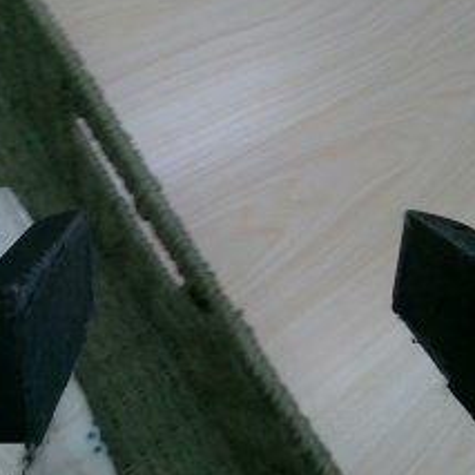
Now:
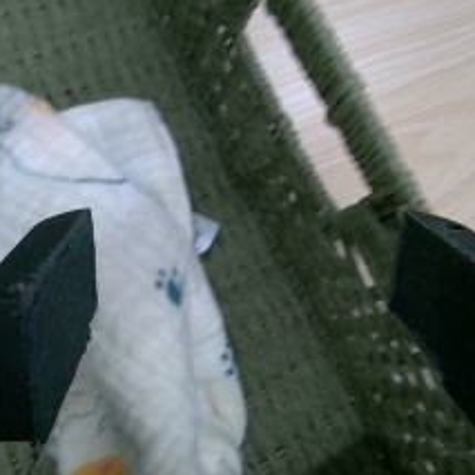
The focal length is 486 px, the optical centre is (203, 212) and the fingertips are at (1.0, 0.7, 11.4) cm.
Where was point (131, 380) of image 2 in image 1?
out of view
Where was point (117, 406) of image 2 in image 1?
out of view
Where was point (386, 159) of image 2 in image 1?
[186, 251]
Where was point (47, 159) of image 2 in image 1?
out of view
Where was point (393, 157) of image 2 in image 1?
[191, 251]
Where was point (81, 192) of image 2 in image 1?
out of view
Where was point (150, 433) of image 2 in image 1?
out of view
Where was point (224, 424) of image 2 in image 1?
out of view
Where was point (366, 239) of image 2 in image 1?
[194, 319]
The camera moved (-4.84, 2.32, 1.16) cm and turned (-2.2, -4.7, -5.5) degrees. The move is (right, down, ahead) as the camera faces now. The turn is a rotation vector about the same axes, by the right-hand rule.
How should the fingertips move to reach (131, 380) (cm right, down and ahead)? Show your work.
Same point in image 1: out of view, so can't triangulate
Estimated depth ≈ 15.1 cm
Right of the camera = (x − centre x) × depth ÷ focal length = (131 − 203) × 15.1 ÷ 486 = -2.2 cm
Down from the camera = (y − centre y) × depth ÷ focal length = (380 − 212) × 15.1 ÷ 486 = 5.2 cm
Offset = (right, down, depth) − fingertips = (-2.2, 5.2, 15.1) − (1.0, 0.7, 11.4) = (-3.2, 4.5, 3.7) cm
Is that point where the fingertips would close? no
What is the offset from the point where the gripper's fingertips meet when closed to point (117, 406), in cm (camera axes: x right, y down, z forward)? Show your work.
Same point in image 1: out of view, so can't triangulate
Estimated depth ≈ 15.3 cm
Right of the camera = (x − centre x) × depth ÷ focal length = (117 − 203) × 15.3 ÷ 486 = -2.7 cm
Down from the camera = (y − centre y) × depth ÷ focal length = (406 − 212) × 15.3 ÷ 486 = 6.1 cm
Offset = (right, down, depth) − fingertips = (-2.7, 6.1, 15.3) − (1.0, 0.7, 11.4) = (-3.7, 5.4, 3.9) cm
Is that point where the fingertips would close? no
